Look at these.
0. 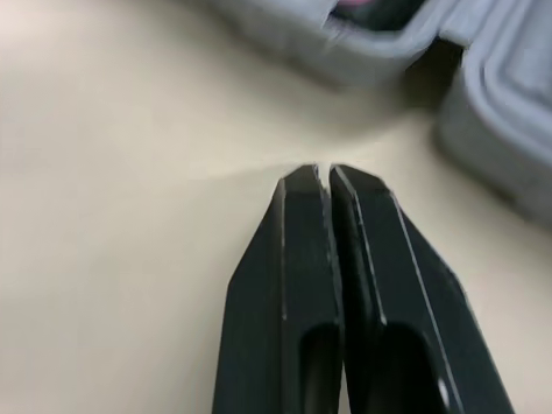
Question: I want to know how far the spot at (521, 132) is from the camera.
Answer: ~8.8 cm

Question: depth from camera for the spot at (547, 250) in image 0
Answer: ~10.3 cm

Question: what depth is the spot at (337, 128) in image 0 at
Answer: ~10.8 cm

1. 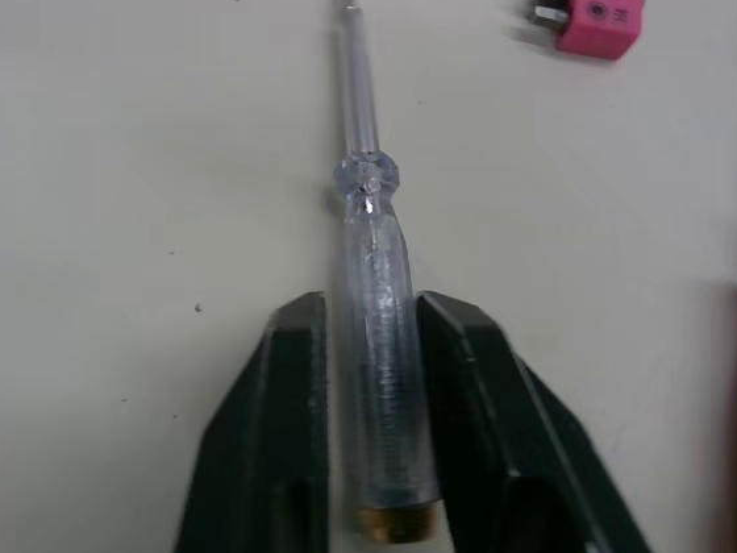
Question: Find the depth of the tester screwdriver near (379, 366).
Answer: ~9.0 cm

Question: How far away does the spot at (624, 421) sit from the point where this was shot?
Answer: ~10.3 cm

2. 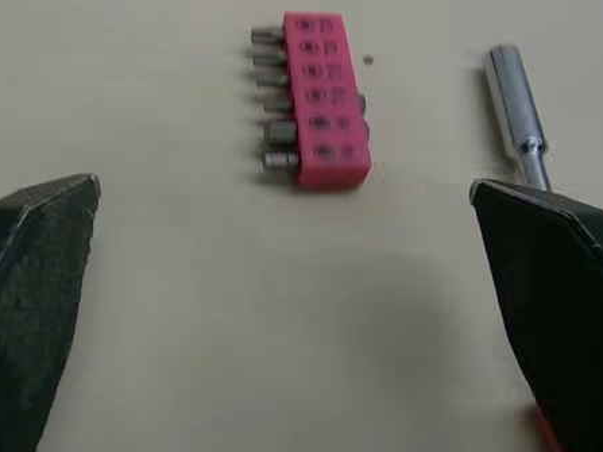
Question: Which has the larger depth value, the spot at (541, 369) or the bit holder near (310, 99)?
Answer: the bit holder near (310, 99)

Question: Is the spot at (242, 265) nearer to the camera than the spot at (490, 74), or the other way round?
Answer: the spot at (242, 265)

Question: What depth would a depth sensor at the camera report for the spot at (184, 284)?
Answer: ~10.0 cm

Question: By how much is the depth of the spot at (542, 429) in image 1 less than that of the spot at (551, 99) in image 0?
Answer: 3.1 cm

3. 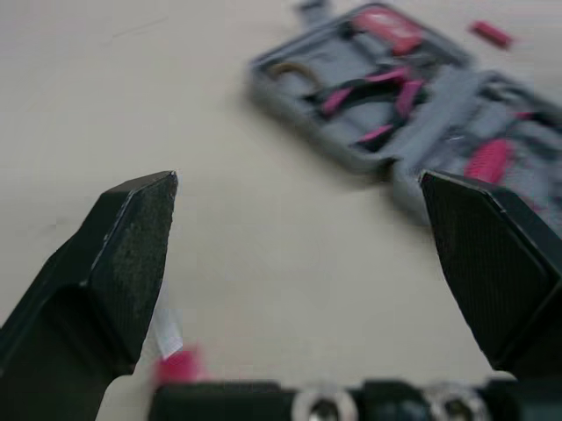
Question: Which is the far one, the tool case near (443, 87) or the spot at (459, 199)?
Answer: the tool case near (443, 87)

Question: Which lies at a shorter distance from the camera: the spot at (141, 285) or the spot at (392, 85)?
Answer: the spot at (141, 285)

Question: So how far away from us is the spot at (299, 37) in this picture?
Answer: ~29.8 cm

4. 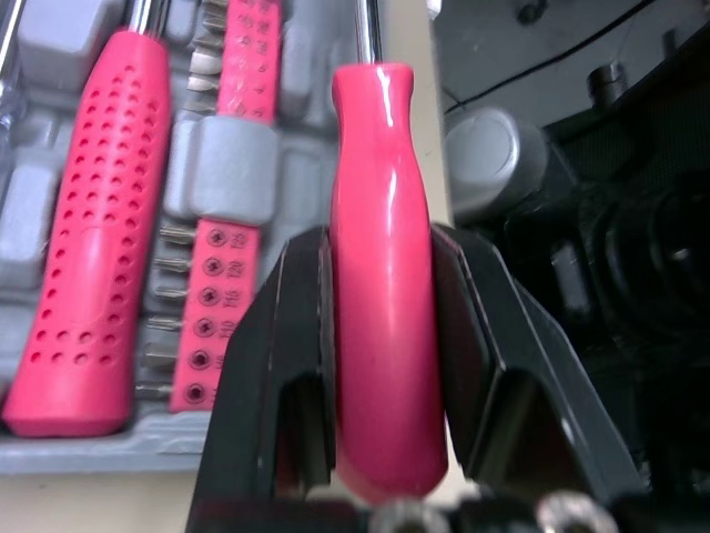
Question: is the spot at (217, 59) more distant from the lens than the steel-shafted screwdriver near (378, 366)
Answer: yep

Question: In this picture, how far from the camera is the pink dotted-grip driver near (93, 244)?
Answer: ~9.3 cm

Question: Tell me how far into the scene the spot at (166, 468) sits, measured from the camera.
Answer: ~8.6 cm

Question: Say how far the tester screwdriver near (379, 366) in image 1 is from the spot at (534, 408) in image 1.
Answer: ~3.2 cm

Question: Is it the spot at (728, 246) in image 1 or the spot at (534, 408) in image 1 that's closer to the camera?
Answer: the spot at (534, 408) in image 1

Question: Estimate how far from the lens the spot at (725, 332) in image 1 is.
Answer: ~11.0 cm

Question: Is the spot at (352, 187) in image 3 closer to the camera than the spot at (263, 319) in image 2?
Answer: nope

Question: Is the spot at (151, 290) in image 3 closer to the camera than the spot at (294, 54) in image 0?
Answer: yep

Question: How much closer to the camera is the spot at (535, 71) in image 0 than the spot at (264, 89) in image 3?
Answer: 15.8 cm

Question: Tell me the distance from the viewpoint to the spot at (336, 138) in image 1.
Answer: ~11.4 cm

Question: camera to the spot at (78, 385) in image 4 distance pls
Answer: ~8.4 cm

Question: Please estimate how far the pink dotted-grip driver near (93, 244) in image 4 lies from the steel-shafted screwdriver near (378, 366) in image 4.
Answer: ~6.8 cm

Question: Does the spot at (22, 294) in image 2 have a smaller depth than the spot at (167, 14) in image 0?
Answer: yep

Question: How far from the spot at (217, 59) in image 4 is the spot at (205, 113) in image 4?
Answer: ~1.6 cm

